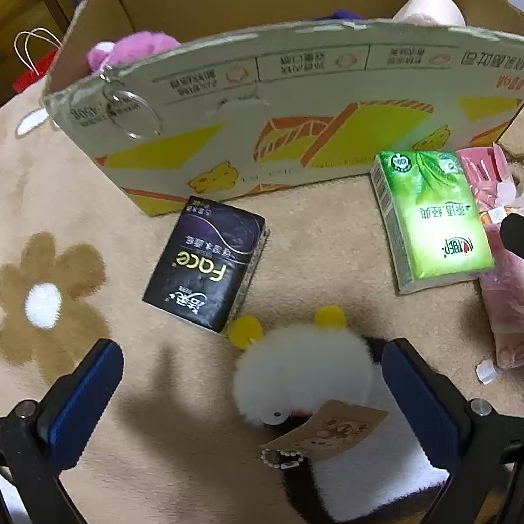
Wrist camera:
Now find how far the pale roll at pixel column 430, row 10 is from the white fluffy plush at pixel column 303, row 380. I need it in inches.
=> 8.2 inches
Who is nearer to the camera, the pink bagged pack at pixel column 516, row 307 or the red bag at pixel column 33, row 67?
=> the pink bagged pack
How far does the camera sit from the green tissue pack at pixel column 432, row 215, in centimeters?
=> 13.6 centimeters
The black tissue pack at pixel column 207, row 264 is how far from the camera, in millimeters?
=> 152 millimeters
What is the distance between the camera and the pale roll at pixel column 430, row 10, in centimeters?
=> 11.9 centimeters
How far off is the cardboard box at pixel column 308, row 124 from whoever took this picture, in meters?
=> 0.128 meters
